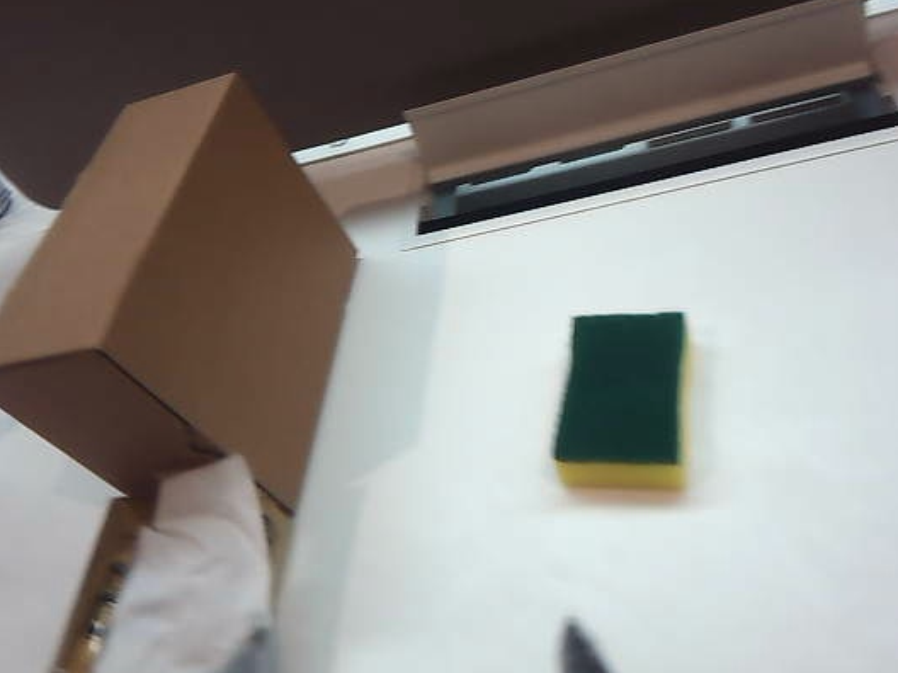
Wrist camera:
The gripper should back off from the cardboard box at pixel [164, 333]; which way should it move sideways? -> right
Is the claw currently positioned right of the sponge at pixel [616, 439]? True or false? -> false
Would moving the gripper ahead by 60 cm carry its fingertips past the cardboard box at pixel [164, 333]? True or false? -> true
